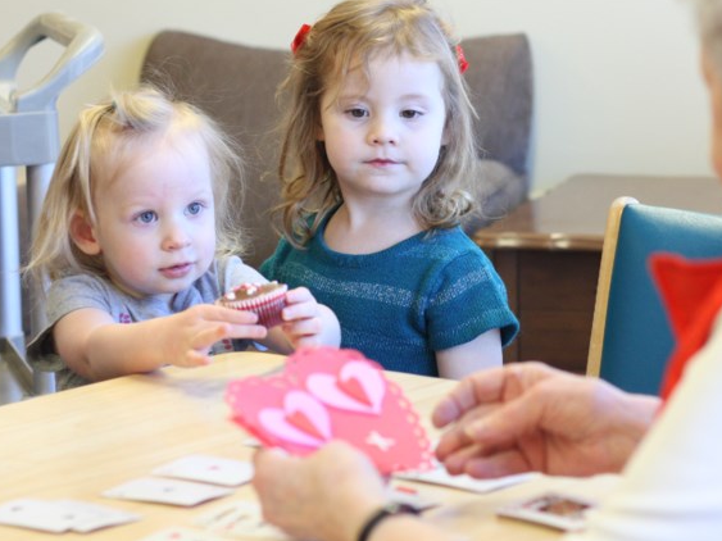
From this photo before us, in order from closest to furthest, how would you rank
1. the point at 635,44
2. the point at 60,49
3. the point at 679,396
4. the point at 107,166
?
the point at 679,396 < the point at 107,166 < the point at 635,44 < the point at 60,49

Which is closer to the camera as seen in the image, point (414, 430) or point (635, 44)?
point (414, 430)

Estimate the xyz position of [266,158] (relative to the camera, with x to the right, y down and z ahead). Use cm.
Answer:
(-26, -31, 418)

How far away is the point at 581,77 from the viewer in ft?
13.7

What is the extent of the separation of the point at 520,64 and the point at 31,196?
193cm

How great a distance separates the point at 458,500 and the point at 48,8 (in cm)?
380

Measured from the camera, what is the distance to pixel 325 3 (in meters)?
4.47

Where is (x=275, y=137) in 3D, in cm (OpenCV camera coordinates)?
(-23, -36, 411)

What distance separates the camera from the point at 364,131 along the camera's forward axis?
2184 mm

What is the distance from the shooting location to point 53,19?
2915 mm

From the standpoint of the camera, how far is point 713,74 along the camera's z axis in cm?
92

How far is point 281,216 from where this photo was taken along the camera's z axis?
2.38 m

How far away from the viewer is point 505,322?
2.19m

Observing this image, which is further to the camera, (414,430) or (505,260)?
(505,260)

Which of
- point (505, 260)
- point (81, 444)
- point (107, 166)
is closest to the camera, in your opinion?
point (81, 444)

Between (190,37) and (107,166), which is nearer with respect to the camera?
(107,166)

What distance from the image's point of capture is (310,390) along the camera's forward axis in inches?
51.5

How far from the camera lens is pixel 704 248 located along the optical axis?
1.84 metres

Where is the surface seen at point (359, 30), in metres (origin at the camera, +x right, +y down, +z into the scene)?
(0.00, -0.35, 2.21)

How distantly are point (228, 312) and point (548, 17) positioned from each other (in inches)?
105

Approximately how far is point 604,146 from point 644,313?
2.42m

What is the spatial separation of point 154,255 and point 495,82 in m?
2.29

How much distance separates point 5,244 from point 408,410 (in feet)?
6.06
